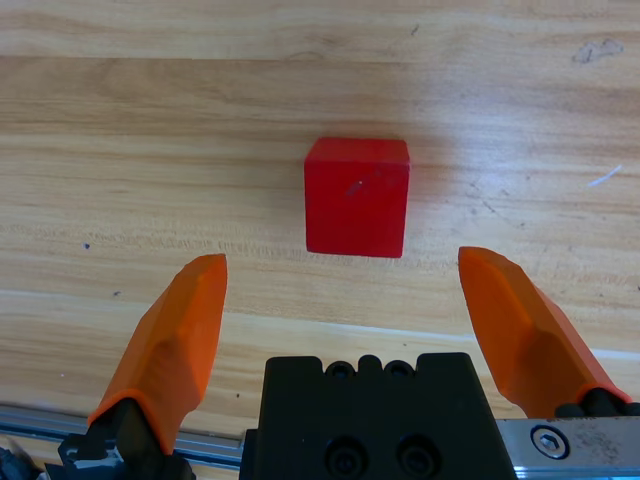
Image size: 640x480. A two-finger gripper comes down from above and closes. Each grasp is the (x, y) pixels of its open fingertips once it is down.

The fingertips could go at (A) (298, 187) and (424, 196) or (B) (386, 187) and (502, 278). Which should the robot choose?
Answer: A

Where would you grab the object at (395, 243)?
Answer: [[294, 184], [429, 190]]

